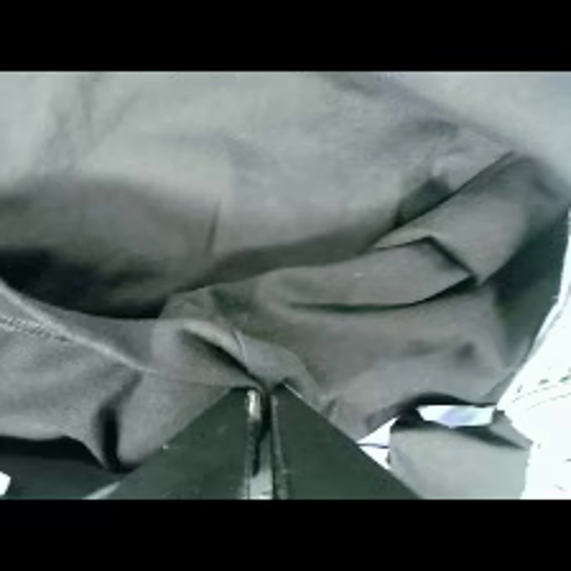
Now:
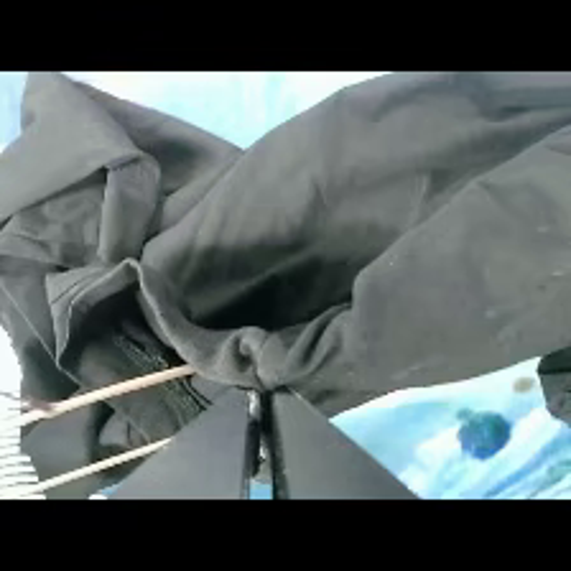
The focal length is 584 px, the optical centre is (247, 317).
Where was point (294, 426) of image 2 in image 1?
moved
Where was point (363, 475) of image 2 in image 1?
on the gripper
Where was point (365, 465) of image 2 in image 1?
on the gripper
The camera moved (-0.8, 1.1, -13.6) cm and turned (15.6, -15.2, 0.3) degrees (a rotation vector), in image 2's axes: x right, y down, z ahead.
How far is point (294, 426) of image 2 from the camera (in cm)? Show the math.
Match in image 1: it moved, so can't triangulate
Depth by eye ≈ 13.0 cm
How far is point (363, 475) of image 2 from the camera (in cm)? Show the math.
Match in image 1: it moves with the camera, so can't triangulate
Depth by eye ≈ 10.7 cm
